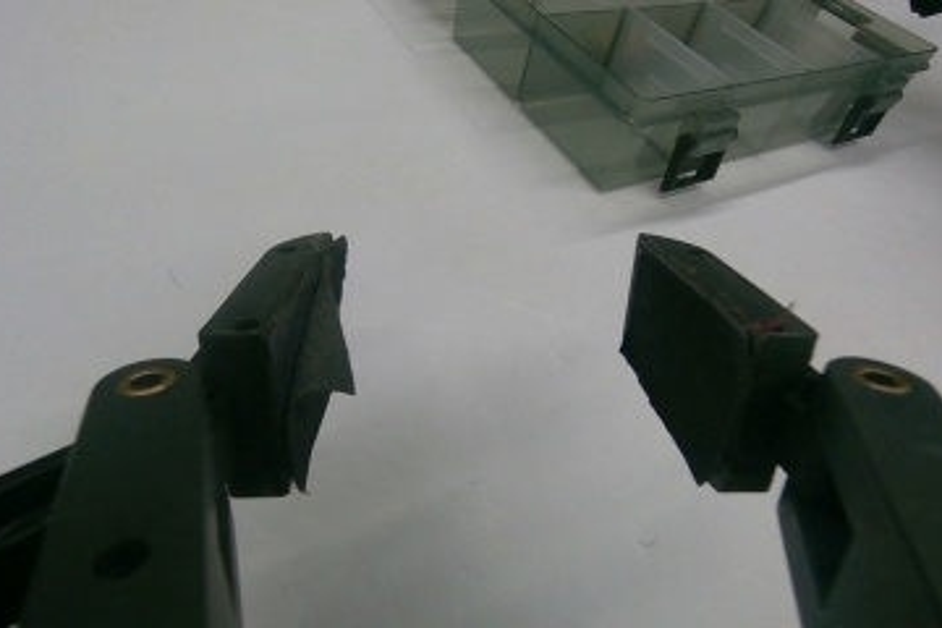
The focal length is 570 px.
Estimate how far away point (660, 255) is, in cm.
9.8
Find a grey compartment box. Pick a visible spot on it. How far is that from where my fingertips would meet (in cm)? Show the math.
Where the fingertips would meet: at (481, 289), depth ~ 10.8 cm
Grey compartment box: at (812, 71), depth ~ 22.7 cm
Ahead = object depth - fingertip depth = 22.7 - 10.8 = 11.9 cm
Right of the fingertips ~ 13.9 cm
Down from the fingertips ~ -9.3 cm
Distance = sqrt(ahead**2 + right**2 + down**2) = sqrt(11.9**2 + 13.9**2 + (-9.3)**2) = 20.5 cm
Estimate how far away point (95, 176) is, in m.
0.18
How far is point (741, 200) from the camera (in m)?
0.24
